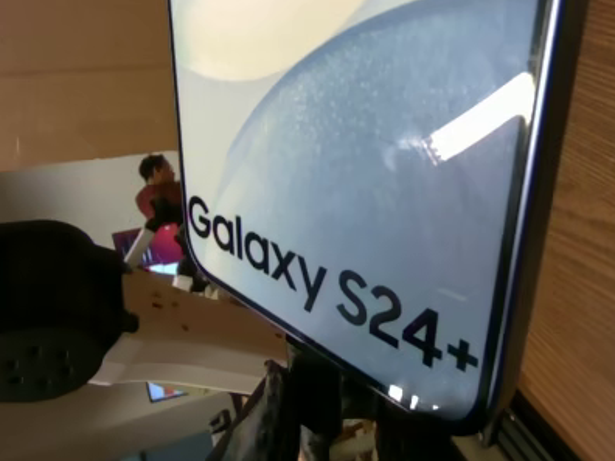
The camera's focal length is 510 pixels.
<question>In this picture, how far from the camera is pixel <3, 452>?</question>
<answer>That's 397.7 centimetres.</answer>
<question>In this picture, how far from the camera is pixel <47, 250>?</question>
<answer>That's 30.9 centimetres.</answer>
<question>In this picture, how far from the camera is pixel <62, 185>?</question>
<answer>That's 336.0 centimetres.</answer>
